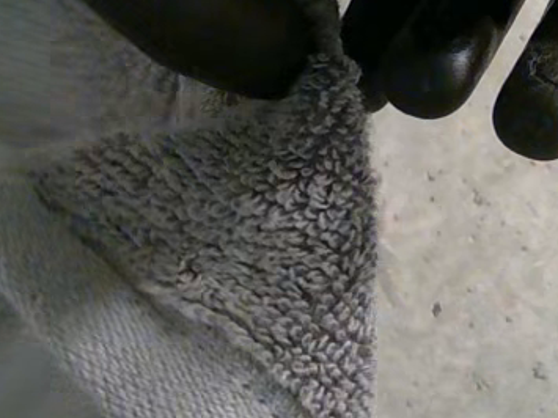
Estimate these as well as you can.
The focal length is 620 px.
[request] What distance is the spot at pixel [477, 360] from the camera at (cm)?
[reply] 69.9 centimetres
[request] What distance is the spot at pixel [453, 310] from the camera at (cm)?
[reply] 71.0 centimetres
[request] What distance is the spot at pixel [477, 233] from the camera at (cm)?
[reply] 74.3 centimetres
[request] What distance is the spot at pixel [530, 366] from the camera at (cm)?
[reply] 70.8 centimetres
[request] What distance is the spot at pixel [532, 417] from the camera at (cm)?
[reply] 69.2 centimetres
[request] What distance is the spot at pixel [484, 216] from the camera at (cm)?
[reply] 75.2 centimetres
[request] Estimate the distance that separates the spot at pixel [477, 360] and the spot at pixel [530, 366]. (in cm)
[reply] 6.9 centimetres
